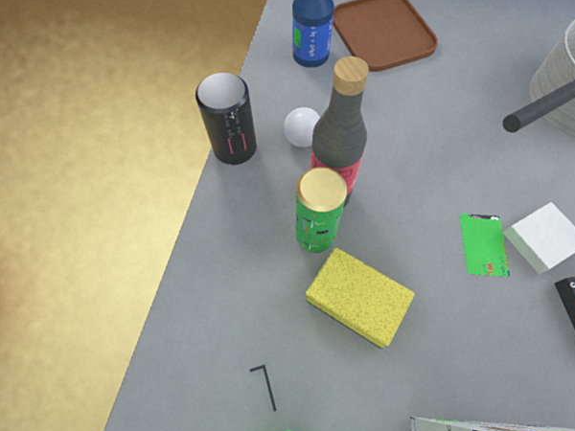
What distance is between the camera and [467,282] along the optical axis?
485 millimetres

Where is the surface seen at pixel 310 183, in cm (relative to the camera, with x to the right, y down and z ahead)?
(2.4, -3.4, 39.6)

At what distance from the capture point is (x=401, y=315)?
43.3 cm

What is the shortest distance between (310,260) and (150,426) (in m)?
0.26

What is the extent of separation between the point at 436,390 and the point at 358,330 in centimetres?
10.9

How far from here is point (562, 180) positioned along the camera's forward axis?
0.55m

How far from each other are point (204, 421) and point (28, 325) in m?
1.14

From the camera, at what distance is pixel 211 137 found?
0.52 m

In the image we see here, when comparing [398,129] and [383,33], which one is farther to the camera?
[383,33]

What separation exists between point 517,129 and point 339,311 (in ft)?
0.98

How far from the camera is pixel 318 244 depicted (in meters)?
0.47

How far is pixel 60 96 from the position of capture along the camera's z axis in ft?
5.52

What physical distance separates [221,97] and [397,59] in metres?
0.34

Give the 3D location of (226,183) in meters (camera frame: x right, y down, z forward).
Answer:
(-0.088, -0.047, 0.552)

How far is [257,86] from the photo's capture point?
630 mm

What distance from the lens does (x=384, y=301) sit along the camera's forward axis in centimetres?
44.0

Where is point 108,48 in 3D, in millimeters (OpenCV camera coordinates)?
(-847, -793, 1805)

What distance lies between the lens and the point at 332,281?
1.480ft

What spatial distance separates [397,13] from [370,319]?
0.57 meters
